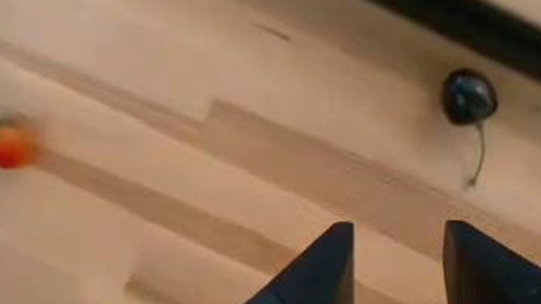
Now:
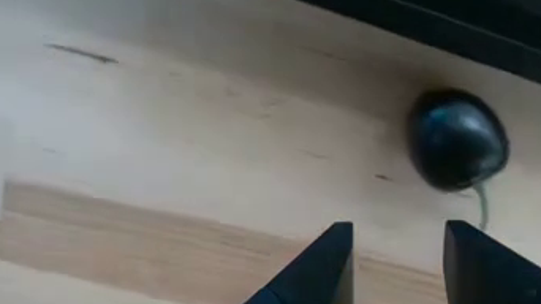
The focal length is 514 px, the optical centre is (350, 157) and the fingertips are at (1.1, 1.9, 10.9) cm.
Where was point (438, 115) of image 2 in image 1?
[459, 84]
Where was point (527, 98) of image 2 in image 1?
[513, 85]
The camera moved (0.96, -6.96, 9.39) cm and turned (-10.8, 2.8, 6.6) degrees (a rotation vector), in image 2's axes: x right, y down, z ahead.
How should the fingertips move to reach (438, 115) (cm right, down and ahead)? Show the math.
In image 1: (459, 84)
Lens distortion: small
With the camera's turn undone = (459, 84) rotated by (10.8, -2.8, -6.6) degrees = (422, -29)
Parallax in y = -29 - 115 = -144 px
Pixels from centre = -29 - 157 = -186 px
Depth = (focal length * move down - pixels from centre * move ahead) / parallax = (514 * (-6.96) - (-186) * 9.39) / (-144) = (-3577.44 - (-1746.54)) / (-144) = -1830.9 / (-144) = 12.7 cm
Right of the camera = (x - centre x) * depth / focal length = (438 - 350) * 12.7 / 514 = 2.2 cm
Down from the camera = (y - centre y) * depth / focal length = (115 - 157) * 12.7 / 514 = -1.0 cm
Offset = (right, down, depth) - fingertips = (2.2, -1.0, 12.7) - (1.1, 1.9, 10.9) = (1.1, -2.9, 1.8) cm
Between the fingers? no
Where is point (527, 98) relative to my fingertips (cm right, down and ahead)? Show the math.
In image 1: (513, 85)
Lens distortion: small
With the camera's turn undone = (513, 85) rotated by (10.8, -2.8, -6.6) degrees = (478, -34)
Parallax in y = -34 - 98 = -132 px
Pixels from centre = -34 - 157 = -191 px
Depth = (focal length * move down - pixels from centre * move ahead) / parallax = (514 * (-6.96) - (-191) * 9.39) / (-132) = (-3577.44 - (-1793.49)) / (-132) = -1783.95 / (-132) = 13.5 cm
Right of the camera = (x - centre x) * depth / focal length = (527 - 350) * 13.5 / 514 = 4.6 cm
Down from the camera = (y - centre y) * depth / focal length = (98 - 157) * 13.5 / 514 = -1.5 cm
Offset = (right, down, depth) - fingertips = (4.6, -1.5, 13.5) - (1.1, 1.9, 10.9) = (3.5, -3.4, 2.6) cm
Between the fingers? no
